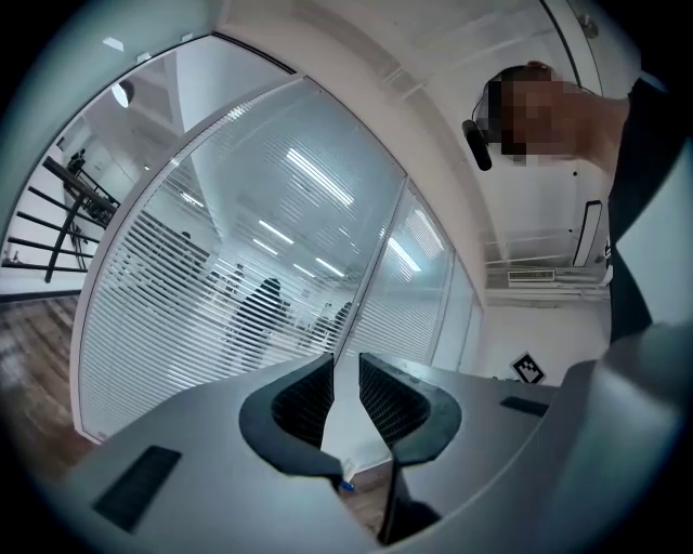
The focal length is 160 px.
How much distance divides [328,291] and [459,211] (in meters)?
2.091

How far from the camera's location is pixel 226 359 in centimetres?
47.9

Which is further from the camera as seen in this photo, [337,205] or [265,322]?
[337,205]

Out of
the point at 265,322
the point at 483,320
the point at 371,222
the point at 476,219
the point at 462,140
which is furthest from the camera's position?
the point at 483,320

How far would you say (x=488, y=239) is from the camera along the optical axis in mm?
2330

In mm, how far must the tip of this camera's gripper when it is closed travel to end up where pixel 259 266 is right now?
565

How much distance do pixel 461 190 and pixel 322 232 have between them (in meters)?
2.360

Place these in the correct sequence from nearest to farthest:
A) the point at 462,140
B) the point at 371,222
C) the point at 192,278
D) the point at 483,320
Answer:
the point at 192,278 → the point at 371,222 → the point at 462,140 → the point at 483,320

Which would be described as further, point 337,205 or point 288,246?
point 337,205

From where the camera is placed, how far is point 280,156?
1.961ft

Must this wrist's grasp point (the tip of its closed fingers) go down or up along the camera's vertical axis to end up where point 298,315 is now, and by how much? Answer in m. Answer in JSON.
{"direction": "down", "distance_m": 0.110}

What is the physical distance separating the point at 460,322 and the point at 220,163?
252.9cm

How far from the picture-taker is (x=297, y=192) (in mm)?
646

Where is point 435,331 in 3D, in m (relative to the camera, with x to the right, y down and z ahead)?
(0.817, 0.508, 1.330)

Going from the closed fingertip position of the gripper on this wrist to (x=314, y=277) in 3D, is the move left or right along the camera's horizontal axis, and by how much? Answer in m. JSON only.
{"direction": "left", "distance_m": 0.141}

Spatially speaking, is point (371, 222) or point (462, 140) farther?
point (462, 140)

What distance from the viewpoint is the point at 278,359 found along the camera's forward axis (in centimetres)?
59.0

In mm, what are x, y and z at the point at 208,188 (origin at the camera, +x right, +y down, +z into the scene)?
(-493, -314, 446)

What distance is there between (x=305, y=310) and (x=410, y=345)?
0.857 meters

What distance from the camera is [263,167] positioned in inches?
22.01

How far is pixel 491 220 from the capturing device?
1.986 metres

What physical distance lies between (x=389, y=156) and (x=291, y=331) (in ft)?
4.223

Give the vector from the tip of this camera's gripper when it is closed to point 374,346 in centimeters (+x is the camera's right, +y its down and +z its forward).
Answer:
(15.5, 35.2, 77.0)

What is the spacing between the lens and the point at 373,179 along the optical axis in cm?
91.2

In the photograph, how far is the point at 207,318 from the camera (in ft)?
1.486

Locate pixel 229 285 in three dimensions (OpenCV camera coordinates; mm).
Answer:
(-405, 33, 501)

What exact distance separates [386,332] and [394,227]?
2.159 ft
